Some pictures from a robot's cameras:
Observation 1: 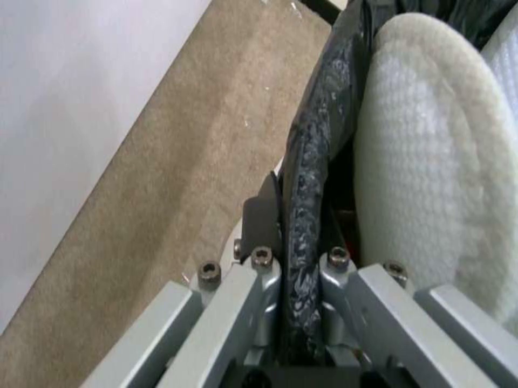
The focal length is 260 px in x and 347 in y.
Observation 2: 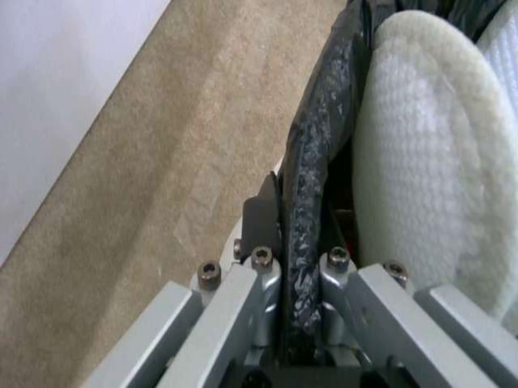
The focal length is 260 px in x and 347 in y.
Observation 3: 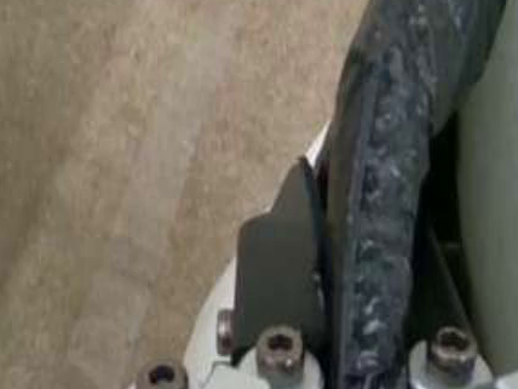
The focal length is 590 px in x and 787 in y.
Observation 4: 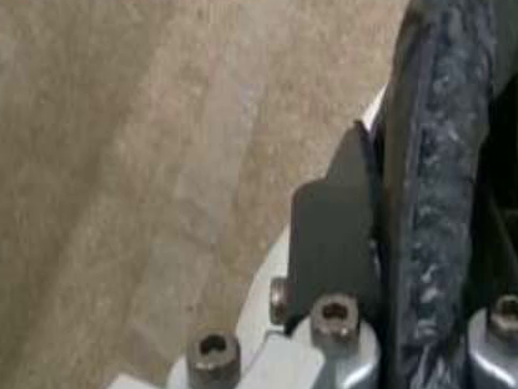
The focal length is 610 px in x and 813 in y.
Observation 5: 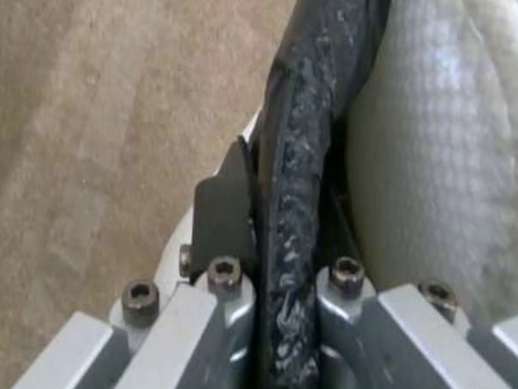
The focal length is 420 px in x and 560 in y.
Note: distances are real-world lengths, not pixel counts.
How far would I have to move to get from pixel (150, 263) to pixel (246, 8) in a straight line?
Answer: roughly 36.8 centimeters
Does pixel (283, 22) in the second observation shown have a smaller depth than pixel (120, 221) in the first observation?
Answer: no
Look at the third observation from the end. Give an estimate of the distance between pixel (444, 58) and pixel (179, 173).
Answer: roughly 47.2 centimeters
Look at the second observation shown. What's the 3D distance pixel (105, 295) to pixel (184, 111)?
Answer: roughly 29.5 centimeters
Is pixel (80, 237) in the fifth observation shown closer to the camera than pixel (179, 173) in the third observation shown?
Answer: yes
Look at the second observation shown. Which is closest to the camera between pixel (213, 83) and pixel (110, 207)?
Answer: pixel (110, 207)
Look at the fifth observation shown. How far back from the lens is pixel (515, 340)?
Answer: roughly 8.2 centimeters
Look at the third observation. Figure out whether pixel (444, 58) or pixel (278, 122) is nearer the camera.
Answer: pixel (444, 58)
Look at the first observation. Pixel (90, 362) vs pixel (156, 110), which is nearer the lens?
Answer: pixel (90, 362)
